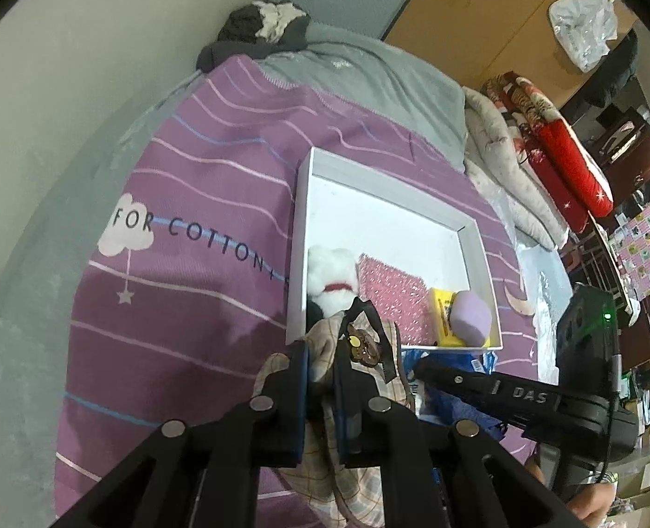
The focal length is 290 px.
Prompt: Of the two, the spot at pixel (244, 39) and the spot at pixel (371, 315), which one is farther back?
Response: the spot at pixel (244, 39)

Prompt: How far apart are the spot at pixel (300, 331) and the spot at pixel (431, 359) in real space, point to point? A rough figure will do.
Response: roughly 10 cm

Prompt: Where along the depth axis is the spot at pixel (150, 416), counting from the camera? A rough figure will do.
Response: roughly 12 cm

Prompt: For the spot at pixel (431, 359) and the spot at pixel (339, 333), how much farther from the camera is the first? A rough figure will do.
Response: roughly 7 cm

